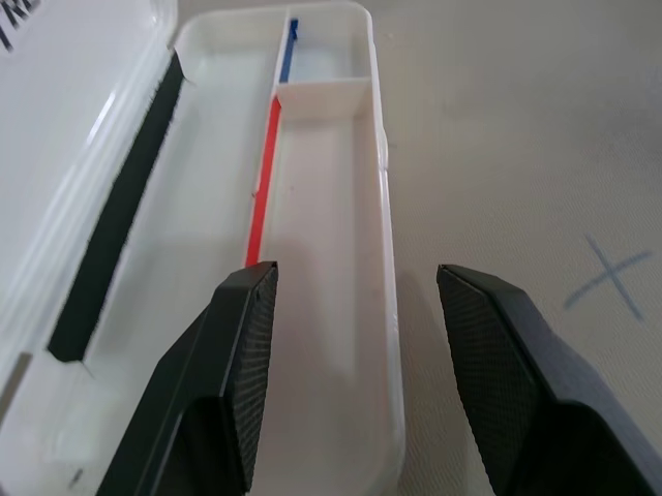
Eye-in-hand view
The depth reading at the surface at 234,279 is 8.4 centimetres.
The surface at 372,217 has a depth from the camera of 12.9 centimetres.
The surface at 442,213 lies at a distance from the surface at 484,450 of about 7.2 centimetres.
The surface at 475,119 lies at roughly 15.2 centimetres from the camera.
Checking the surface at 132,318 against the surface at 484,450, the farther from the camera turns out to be the surface at 132,318.
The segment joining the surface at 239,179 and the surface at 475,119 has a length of 9.0 centimetres.
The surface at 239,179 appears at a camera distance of 14.2 centimetres.
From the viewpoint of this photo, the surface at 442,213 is 12.8 centimetres away.
